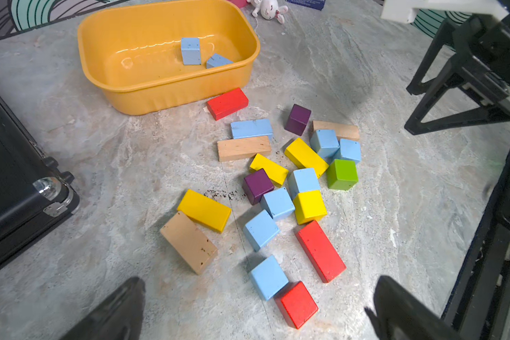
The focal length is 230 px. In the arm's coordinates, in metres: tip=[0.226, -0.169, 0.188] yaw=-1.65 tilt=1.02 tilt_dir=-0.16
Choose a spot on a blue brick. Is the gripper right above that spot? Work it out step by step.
Blue brick: at (191, 52)
Going straight down, the gripper lands at: (238, 295)
Error right in the picture ≈ -0.094 m
Error up in the picture ≈ 0.328 m
Picture right, in the arm's axes = (cos(yaw), sin(yaw)) = (cos(-1.65), sin(-1.65)) = (-0.079, -0.997)
Picture up, in the arm's axes = (-sin(yaw), cos(yaw)) = (0.997, -0.079)
Move = error right · picture right + error up · picture up = -0.094 · (-0.079, -0.997) + 0.328 · (0.997, -0.079) = (0.334, 0.068) m
Goal = tip + move = (0.226, -0.169) + (0.334, 0.068) = (0.560, -0.101) m
Length of the move = √(0.334² + 0.068²) = 0.341 m
Lined up (within 0.02 m)? 0.341 ≥ 0.02, so no
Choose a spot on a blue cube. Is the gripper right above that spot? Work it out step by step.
Blue cube: at (268, 278)
Going straight down, the gripper lands at: (238, 295)
Error right in the picture ≈ 0.029 m
Error up in the picture ≈ 0.013 m
Picture right, in the arm's axes = (cos(yaw), sin(yaw)) = (cos(-1.65), sin(-1.65)) = (-0.079, -0.997)
Picture up, in the arm's axes = (-sin(yaw), cos(yaw)) = (0.997, -0.079)
Move = error right · picture right + error up · picture up = 0.029 · (-0.079, -0.997) + 0.013 · (0.997, -0.079) = (0.011, -0.030) m
Goal = tip + move = (0.226, -0.169) + (0.011, -0.030) = (0.237, -0.199) m
Length of the move = √(0.011² + (-0.030)²) = 0.032 m
Lined up (within 0.02 m)? 0.032 ≥ 0.02, so no
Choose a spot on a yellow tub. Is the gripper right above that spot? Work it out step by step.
Yellow tub: at (129, 39)
Going straight down, the gripper lands at: (238, 295)
Error right in the picture ≈ -0.199 m
Error up in the picture ≈ 0.348 m
Picture right, in the arm's axes = (cos(yaw), sin(yaw)) = (cos(-1.65), sin(-1.65)) = (-0.079, -0.997)
Picture up, in the arm's axes = (-sin(yaw), cos(yaw)) = (0.997, -0.079)
Move = error right · picture right + error up · picture up = -0.199 · (-0.079, -0.997) + 0.348 · (0.997, -0.079) = (0.363, 0.171) m
Goal = tip + move = (0.226, -0.169) + (0.363, 0.171) = (0.589, 0.002) m
Length of the move = √(0.363² + 0.171²) = 0.401 m
Lined up (within 0.02 m)? 0.401 ≥ 0.02, so no
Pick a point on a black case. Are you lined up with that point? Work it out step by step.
Black case: at (6, 196)
Going straight down, the gripper lands at: (238, 295)
Error right in the picture ≈ -0.217 m
Error up in the picture ≈ 0.071 m
Picture right, in the arm's axes = (cos(yaw), sin(yaw)) = (cos(-1.65), sin(-1.65)) = (-0.079, -0.997)
Picture up, in the arm's axes = (-sin(yaw), cos(yaw)) = (0.997, -0.079)
Move = error right · picture right + error up · picture up = -0.217 · (-0.079, -0.997) + 0.071 · (0.997, -0.079) = (0.088, 0.211) m
Goal = tip + move = (0.226, -0.169) + (0.088, 0.211) = (0.314, 0.042) m
Length of the move = √(0.088² + 0.211²) = 0.229 m
Lined up (within 0.02 m)? 0.229 ≥ 0.02, so no
